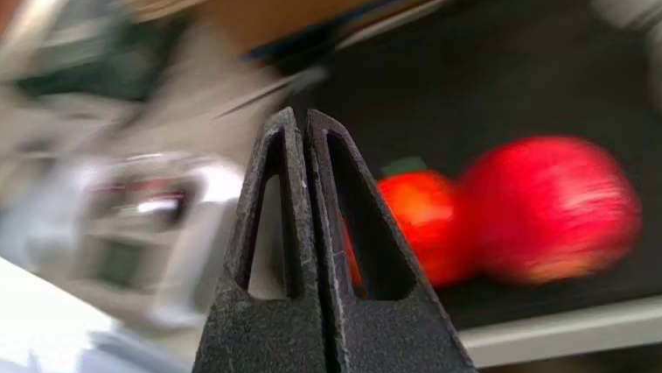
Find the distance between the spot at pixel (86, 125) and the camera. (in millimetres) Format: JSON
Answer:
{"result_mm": 772}
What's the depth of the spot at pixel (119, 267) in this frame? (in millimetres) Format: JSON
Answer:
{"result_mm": 563}
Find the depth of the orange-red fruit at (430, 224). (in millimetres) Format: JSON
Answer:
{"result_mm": 360}
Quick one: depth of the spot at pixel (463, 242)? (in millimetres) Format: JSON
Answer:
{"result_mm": 368}
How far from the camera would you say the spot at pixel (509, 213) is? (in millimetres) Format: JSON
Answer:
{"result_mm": 339}
